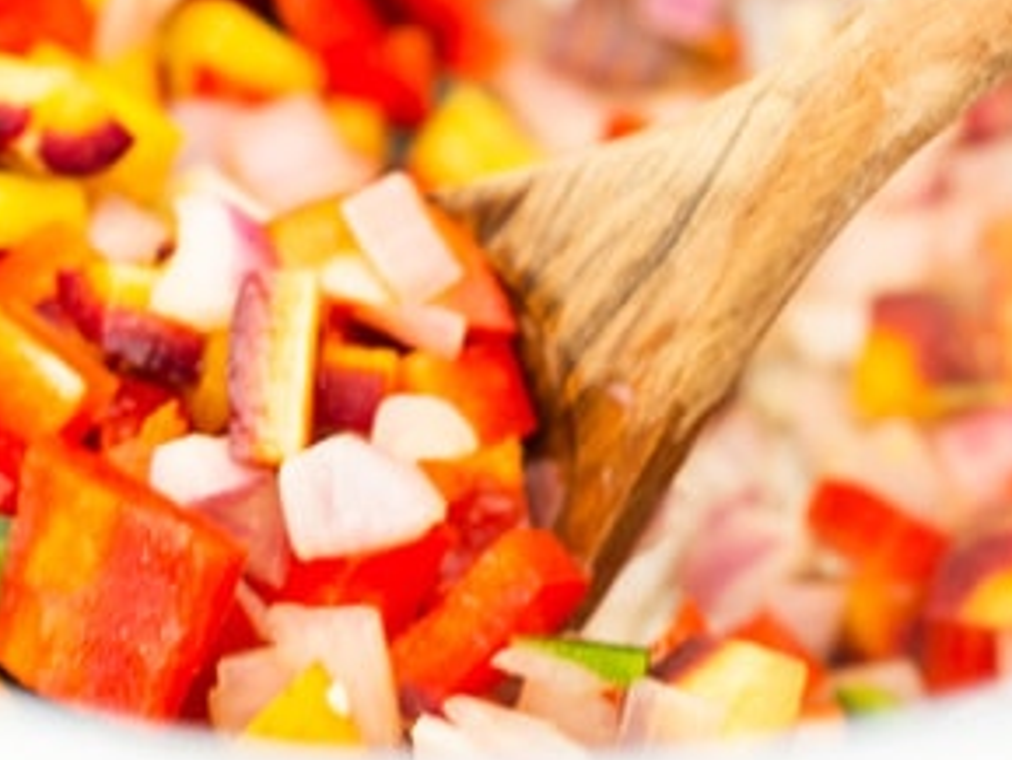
the diced red bell pepper at 110,590 depth ... 14 inches
